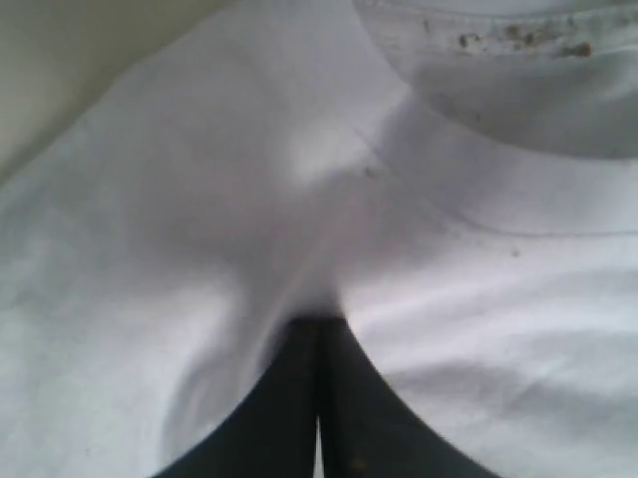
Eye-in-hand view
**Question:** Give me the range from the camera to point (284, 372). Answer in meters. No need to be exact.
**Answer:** It's roughly 0.09 meters from the lens.

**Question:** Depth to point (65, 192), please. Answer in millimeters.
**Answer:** Depth: 122 millimeters.

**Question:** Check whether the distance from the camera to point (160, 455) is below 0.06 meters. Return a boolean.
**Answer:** false

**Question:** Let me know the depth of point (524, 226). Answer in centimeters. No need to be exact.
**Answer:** I'd estimate 11 centimeters.

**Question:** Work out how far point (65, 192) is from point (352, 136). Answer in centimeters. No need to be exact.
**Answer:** Estimated: 7 centimeters.

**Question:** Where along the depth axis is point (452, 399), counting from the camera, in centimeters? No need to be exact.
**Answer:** About 12 centimeters from the camera.

